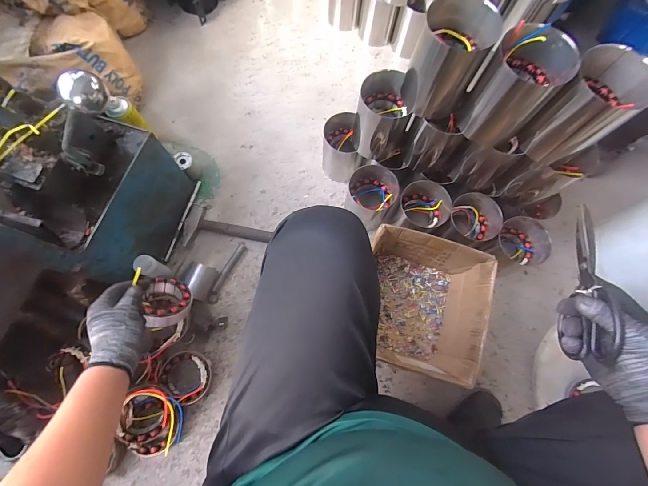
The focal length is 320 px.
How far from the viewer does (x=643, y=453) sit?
346mm

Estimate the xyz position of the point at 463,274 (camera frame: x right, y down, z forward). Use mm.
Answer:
(356, 81, 819)

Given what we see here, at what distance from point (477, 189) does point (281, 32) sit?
851 mm

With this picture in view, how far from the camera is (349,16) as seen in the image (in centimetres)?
108.2

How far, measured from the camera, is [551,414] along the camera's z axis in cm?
45.8

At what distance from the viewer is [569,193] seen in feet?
3.293

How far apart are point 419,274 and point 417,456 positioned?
1.953 feet

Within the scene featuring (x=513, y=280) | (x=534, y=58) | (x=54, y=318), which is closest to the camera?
(x=534, y=58)

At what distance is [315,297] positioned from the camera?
14.97 inches

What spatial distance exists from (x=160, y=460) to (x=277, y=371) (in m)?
0.587

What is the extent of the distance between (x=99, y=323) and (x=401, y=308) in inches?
25.39

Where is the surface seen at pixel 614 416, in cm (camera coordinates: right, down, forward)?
(34.6, 20.6, 38.0)

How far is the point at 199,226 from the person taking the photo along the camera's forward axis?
871mm

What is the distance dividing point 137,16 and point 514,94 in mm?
1150

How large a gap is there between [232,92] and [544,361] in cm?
115.8

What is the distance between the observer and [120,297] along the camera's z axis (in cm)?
49.6

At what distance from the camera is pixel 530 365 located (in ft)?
2.638

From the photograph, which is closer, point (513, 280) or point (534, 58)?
point (534, 58)

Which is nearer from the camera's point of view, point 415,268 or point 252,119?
point 415,268

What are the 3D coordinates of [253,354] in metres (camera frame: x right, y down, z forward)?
(-0.086, 0.135, 0.387)

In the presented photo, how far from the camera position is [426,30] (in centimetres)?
52.3

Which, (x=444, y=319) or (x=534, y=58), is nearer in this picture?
(x=534, y=58)

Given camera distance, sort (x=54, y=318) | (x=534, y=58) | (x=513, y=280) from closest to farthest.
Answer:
(x=534, y=58), (x=54, y=318), (x=513, y=280)
